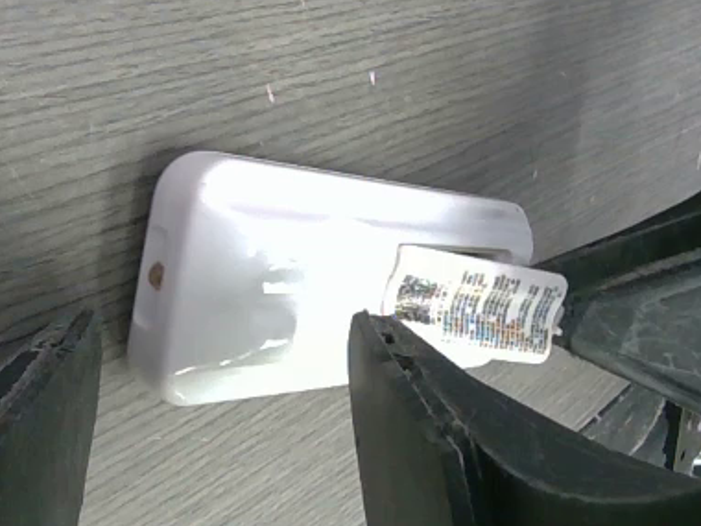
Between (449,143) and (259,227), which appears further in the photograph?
(449,143)

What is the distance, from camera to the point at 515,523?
2.77 inches

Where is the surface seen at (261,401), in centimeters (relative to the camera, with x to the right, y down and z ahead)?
(-2.2, 3.3, 19.3)

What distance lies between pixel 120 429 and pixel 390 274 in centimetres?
6.7

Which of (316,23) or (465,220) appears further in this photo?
(465,220)

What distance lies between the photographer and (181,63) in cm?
15.0

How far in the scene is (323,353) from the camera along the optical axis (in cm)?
17.4

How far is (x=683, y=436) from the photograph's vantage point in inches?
17.86

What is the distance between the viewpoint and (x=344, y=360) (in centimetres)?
17.9

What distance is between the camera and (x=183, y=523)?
7.17 inches

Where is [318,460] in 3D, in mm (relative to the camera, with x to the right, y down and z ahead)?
(-9, 53, 217)

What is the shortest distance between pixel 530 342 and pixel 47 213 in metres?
0.13

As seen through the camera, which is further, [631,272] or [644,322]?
[631,272]

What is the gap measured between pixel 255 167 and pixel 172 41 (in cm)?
2.9

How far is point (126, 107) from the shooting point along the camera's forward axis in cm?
14.3

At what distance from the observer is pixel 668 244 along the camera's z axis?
223 mm

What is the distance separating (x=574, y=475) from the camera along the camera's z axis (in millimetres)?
78

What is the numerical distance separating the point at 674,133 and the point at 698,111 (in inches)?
1.06

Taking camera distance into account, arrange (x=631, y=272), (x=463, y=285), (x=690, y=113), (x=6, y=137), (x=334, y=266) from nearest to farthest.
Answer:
1. (x=6, y=137)
2. (x=334, y=266)
3. (x=463, y=285)
4. (x=631, y=272)
5. (x=690, y=113)

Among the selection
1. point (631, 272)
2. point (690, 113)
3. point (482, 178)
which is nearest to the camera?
point (631, 272)

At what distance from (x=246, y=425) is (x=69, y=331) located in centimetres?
7.5

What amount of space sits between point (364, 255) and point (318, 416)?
5.8cm

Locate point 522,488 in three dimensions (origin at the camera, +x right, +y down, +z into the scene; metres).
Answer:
(0.014, 0.019, 0.070)
